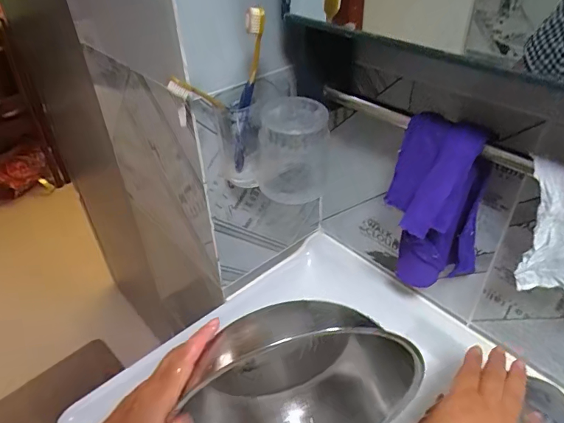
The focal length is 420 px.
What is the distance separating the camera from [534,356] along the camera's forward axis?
1.709 feet

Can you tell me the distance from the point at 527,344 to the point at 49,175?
2.369 m

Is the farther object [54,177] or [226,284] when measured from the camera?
[54,177]

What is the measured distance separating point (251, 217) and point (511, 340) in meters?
0.377

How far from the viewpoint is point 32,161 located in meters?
2.232

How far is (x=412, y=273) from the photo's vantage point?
534 mm

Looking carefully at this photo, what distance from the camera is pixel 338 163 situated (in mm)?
630

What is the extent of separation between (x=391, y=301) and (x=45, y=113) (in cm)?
176.0

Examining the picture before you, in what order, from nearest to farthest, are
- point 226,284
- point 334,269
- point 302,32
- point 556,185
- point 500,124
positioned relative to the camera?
point 556,185
point 500,124
point 302,32
point 226,284
point 334,269

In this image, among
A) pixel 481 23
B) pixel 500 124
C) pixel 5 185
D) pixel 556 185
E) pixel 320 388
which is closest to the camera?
pixel 556 185

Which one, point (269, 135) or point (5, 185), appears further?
point (5, 185)

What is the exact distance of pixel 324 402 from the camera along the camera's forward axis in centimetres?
52.8

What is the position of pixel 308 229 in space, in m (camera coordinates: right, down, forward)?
(0.046, 0.031, 0.720)

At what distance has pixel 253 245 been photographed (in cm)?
64.3

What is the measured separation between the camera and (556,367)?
0.507 metres

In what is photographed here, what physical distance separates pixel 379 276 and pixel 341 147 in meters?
0.216

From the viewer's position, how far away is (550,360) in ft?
1.669

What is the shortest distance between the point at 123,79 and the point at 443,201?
46.1 cm

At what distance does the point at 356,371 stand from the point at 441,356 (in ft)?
0.552

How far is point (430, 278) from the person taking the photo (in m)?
0.532

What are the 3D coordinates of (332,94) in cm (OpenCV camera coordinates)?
(6.3, -14.4, 51.8)

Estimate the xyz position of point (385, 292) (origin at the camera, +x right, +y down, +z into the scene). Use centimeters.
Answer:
(16.4, 12.8, 66.7)

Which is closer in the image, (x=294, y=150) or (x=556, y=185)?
(x=556, y=185)
